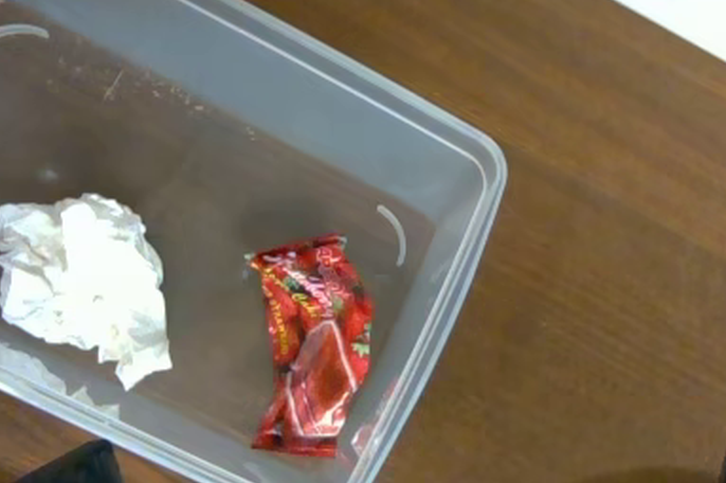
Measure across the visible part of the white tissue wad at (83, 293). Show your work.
True size ≈ 8.1 cm
Opposite edges: (0, 302), (159, 286)
Apparent size = √((159 - 0)² + (302 - 286)²) = 160 px
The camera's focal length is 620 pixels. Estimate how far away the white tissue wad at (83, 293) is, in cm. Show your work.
Depth = focal length · true size / apparent size = 620 · 8.1 / 160 = 31.4 cm
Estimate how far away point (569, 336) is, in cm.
37.8
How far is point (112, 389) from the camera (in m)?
0.314
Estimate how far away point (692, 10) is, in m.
0.427
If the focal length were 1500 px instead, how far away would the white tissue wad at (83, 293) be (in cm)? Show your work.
Depth = focal length · true size / apparent size = 1500 · 8.1 / 160 = 75.9 cm
